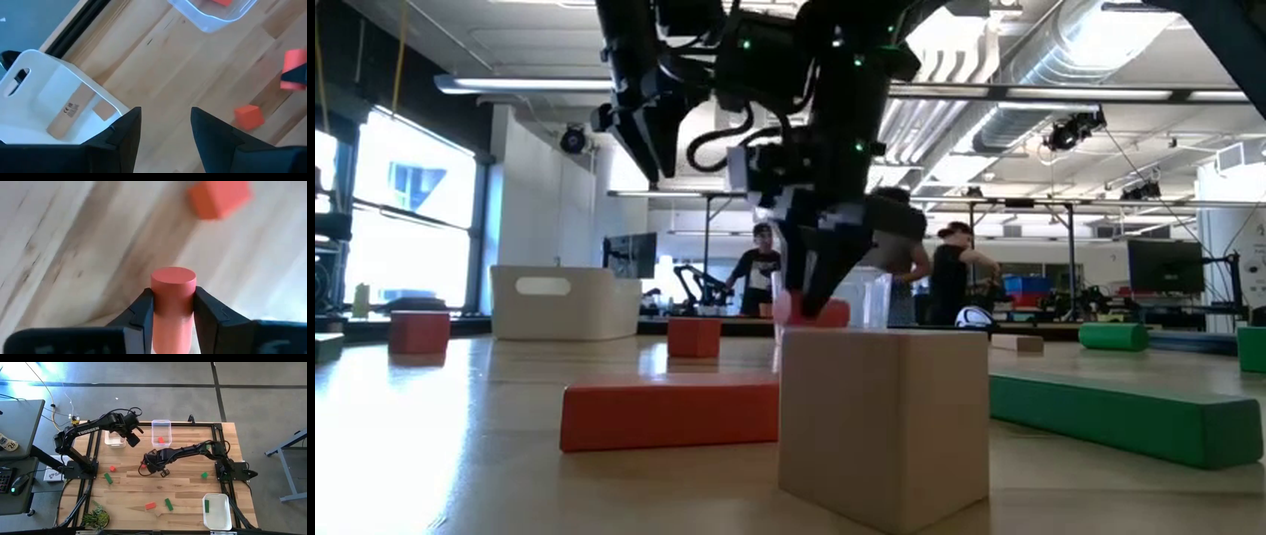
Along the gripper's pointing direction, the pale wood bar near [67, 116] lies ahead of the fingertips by 15 cm.
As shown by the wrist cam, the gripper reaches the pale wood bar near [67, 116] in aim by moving down.
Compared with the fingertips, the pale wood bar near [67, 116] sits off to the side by 17 cm left.
